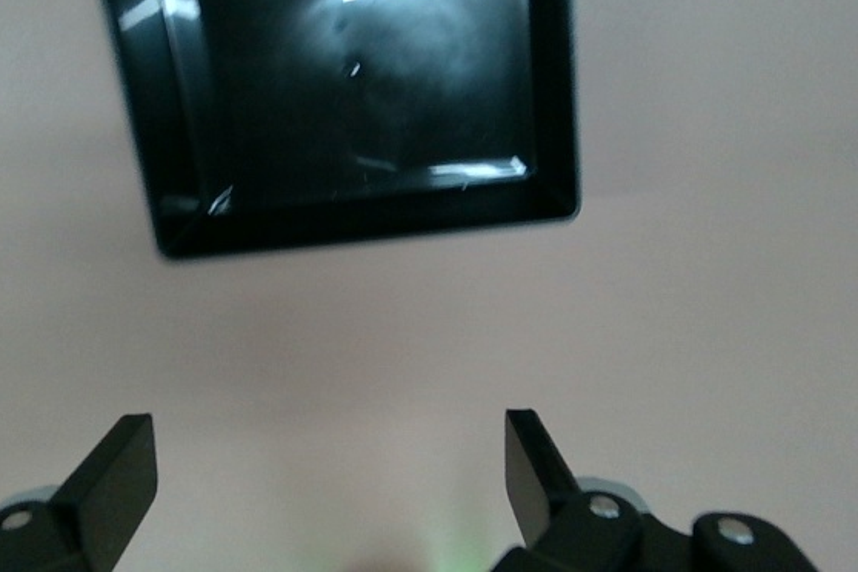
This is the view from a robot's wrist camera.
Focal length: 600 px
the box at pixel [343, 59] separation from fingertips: 0.393 metres
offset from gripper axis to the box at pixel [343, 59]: 0.008 metres left, then 0.144 metres up
